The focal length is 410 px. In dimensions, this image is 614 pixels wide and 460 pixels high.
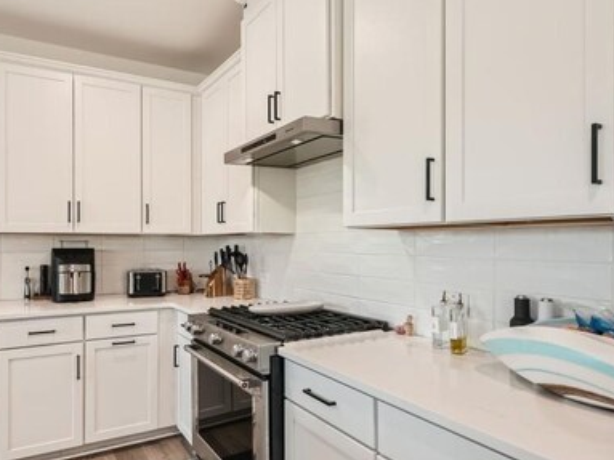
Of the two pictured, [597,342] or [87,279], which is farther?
[87,279]

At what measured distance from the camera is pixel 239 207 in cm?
261

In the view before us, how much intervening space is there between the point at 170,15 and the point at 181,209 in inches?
51.3

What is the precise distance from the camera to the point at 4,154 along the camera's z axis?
89.5 inches

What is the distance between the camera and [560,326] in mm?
1360

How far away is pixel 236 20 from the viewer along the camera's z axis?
270 centimetres

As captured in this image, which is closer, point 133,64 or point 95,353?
point 95,353

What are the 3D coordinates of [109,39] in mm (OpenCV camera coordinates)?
(-1431, -1368, 2742)

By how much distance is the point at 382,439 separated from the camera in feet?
3.95

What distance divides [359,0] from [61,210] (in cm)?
213

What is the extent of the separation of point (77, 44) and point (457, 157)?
277 cm

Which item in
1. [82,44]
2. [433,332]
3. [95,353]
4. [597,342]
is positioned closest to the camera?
[597,342]

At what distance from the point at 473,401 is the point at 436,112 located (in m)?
0.90

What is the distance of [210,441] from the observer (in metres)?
1.94

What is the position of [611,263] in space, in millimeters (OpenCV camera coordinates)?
(874, 104, 1399)

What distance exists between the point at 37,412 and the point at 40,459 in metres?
0.30

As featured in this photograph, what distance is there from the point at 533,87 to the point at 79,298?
2.67 meters

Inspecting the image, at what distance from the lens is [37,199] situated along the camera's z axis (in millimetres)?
2387

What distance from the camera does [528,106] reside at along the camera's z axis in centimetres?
126

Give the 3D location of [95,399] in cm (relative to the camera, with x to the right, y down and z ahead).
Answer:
(-131, 104, 228)

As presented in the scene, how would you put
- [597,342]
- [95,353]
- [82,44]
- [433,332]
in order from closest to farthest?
[597,342] → [433,332] → [95,353] → [82,44]

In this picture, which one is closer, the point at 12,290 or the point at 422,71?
the point at 422,71

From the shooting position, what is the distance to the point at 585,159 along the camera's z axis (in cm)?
116
